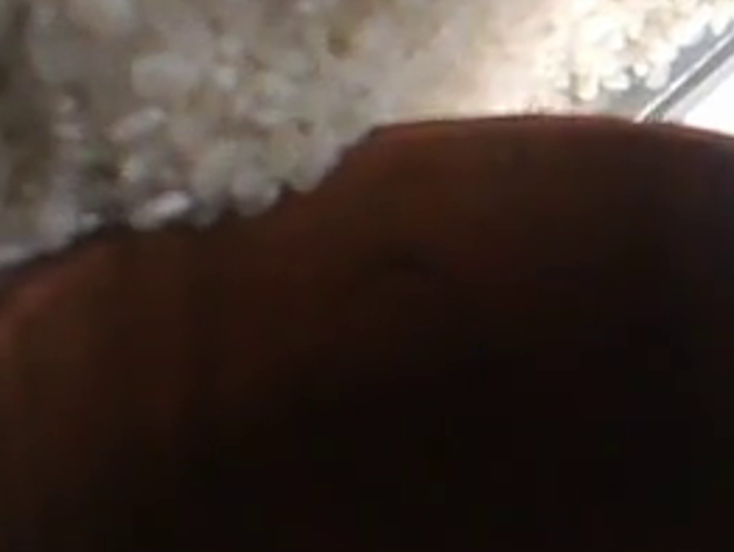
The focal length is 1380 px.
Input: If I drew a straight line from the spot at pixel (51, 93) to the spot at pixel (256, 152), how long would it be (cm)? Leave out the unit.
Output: 1.9
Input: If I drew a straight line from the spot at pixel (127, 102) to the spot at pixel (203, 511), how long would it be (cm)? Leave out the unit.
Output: 3.7
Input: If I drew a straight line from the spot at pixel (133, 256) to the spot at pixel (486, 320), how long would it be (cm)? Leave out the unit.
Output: 3.1
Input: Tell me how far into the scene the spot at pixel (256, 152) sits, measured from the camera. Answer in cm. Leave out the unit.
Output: 10.6
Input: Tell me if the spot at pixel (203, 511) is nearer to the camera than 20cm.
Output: yes
